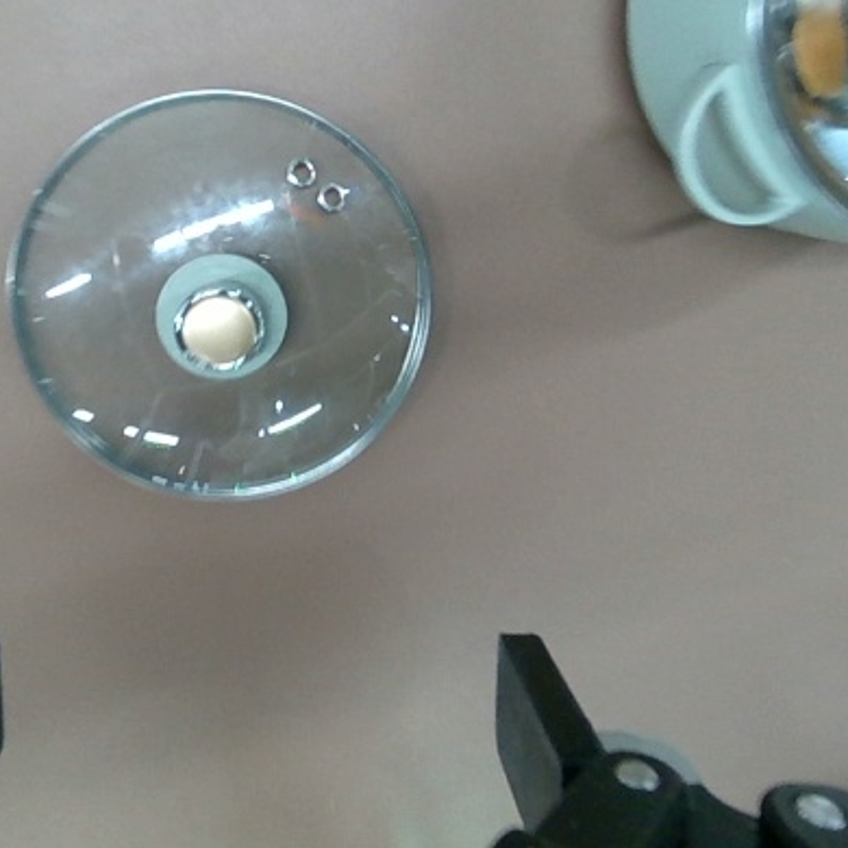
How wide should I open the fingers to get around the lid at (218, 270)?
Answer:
Around 9.4 in across.
